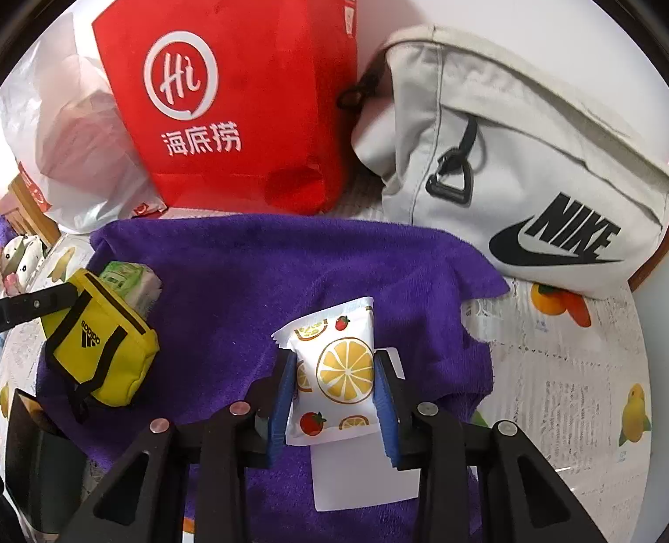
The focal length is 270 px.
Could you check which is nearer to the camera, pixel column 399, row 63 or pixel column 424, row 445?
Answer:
Pixel column 424, row 445
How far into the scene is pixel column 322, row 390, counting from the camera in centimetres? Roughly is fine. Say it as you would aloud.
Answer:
Eleven centimetres
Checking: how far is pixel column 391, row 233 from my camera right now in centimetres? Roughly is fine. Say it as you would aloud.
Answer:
Nineteen centimetres
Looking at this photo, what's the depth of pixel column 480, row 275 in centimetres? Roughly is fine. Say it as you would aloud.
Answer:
Seventeen centimetres
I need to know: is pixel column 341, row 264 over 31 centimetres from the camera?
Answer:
No
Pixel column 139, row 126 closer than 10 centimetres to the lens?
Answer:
No
